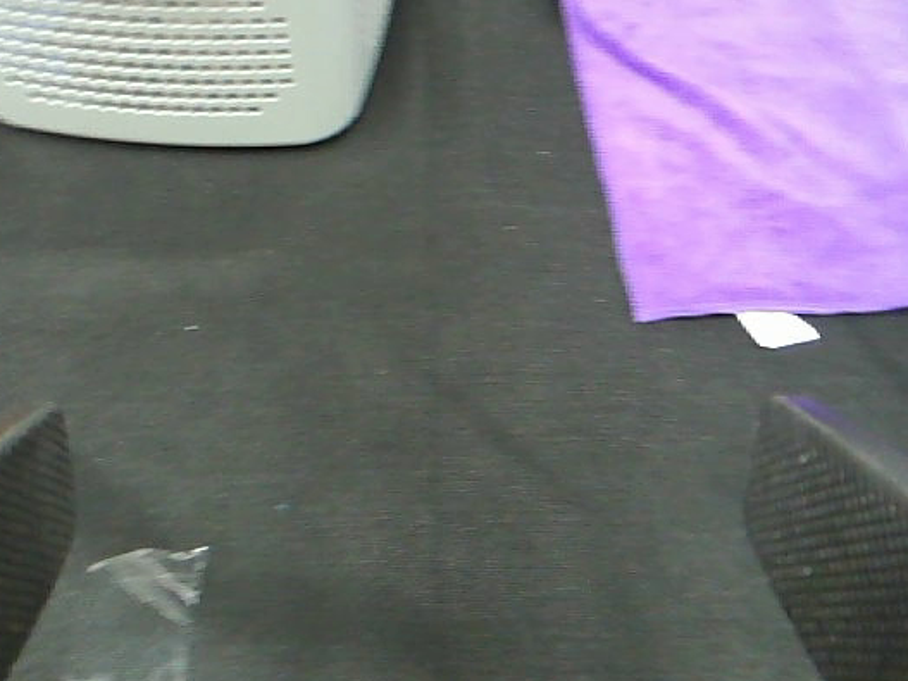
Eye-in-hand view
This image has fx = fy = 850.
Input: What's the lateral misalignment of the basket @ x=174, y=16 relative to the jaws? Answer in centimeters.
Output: 11.3 to the left
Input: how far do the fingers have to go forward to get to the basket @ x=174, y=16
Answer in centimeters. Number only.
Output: 33.4
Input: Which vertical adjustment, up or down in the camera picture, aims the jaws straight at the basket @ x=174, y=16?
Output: up
